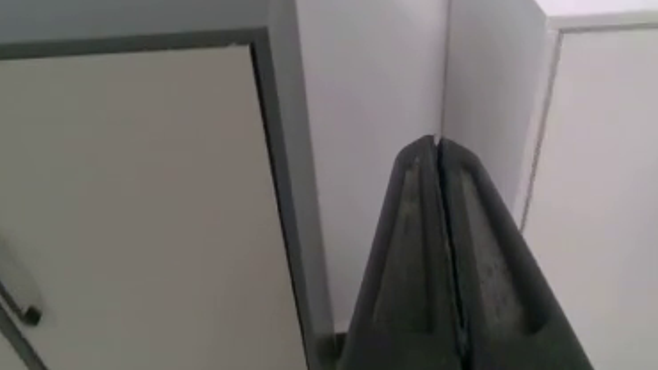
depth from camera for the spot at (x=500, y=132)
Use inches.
Roughly 18 in.
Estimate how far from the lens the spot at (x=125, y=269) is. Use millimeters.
Estimated at 478 mm.
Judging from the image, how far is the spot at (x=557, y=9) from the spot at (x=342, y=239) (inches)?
Roughly 19 in.
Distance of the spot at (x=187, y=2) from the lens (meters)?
0.39 m.
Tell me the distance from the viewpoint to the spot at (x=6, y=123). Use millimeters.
About 401 mm.
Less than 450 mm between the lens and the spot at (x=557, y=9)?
Yes.
